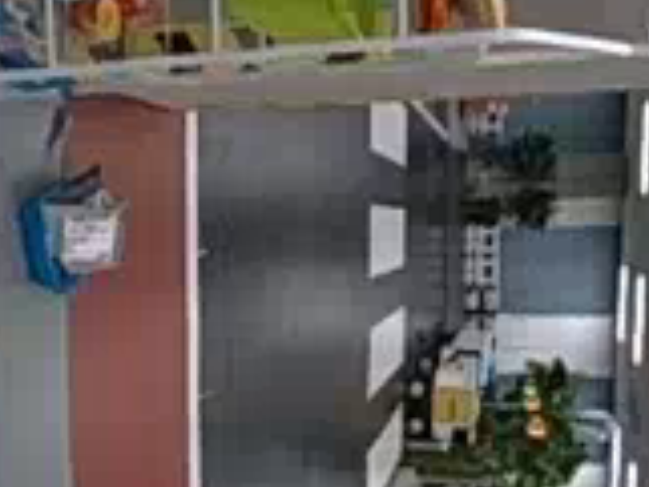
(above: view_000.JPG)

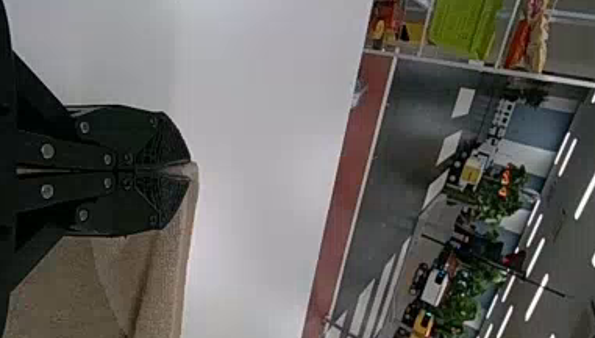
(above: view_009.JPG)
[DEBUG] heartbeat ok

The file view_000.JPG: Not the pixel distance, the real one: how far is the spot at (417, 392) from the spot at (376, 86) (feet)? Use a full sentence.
The spot at (417, 392) and the spot at (376, 86) are 22.9 ft apart.
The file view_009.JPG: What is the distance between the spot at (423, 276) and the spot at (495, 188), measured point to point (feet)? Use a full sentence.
Between the spot at (423, 276) and the spot at (495, 188), the distance is 9.3 ft.
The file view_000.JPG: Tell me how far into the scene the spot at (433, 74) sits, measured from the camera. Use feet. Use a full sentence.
The spot at (433, 74) appears at a camera distance of 7.4 ft.
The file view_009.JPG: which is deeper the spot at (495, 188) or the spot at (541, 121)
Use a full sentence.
Looking at the spot at (495, 188) and the spot at (541, 121), the one further back is the spot at (541, 121).
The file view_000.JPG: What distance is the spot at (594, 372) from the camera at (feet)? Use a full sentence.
From the lens, the spot at (594, 372) is about 45.8 ft away.
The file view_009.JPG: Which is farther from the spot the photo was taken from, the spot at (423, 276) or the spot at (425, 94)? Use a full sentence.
Checking the spot at (423, 276) against the spot at (425, 94), the farther from the camera turns out to be the spot at (423, 276).
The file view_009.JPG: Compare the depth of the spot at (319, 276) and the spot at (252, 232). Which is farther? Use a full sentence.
Comparing the spot at (252, 232) and the spot at (319, 276), the more distant object is the spot at (319, 276).
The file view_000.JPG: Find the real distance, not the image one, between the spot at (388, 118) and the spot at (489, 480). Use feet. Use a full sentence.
A straight line from the spot at (388, 118) to the spot at (489, 480) would be 12.3 ft long.
